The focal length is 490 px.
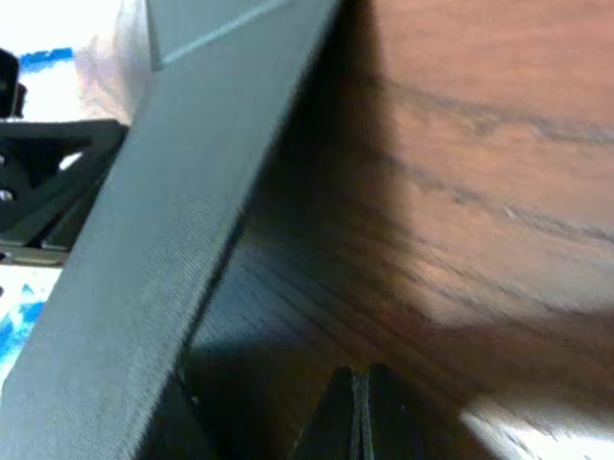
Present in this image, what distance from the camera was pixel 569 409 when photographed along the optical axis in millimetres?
61

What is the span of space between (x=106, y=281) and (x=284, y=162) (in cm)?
7.0

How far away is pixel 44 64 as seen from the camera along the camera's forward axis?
3.375 feet

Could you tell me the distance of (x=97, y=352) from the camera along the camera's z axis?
0.131m

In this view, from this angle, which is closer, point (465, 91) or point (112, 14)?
point (465, 91)

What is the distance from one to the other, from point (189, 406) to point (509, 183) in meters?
0.209

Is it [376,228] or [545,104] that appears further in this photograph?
[376,228]

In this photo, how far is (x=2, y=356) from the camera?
1130 mm

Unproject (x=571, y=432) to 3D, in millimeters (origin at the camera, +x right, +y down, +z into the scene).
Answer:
(35, 27, 61)

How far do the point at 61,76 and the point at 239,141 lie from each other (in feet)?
3.606

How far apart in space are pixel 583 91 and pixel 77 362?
145 millimetres

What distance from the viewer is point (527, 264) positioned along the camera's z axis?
65 mm

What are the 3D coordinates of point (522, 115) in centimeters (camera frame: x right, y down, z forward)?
(2.9, -1.5, 6.3)

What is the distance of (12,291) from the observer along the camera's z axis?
3.670 ft

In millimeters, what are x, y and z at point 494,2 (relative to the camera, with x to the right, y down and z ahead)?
(26, -32, 65)

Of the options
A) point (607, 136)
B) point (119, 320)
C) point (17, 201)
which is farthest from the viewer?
point (17, 201)

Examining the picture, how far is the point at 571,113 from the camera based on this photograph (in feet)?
0.186

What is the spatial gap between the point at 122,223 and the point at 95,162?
10.7 cm

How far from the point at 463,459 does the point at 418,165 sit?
0.051 metres

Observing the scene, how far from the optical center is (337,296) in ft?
0.375

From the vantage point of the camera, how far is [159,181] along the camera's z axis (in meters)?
0.150

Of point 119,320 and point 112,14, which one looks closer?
point 119,320

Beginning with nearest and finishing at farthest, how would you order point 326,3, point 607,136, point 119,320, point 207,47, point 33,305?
point 607,136 → point 326,3 → point 119,320 → point 207,47 → point 33,305
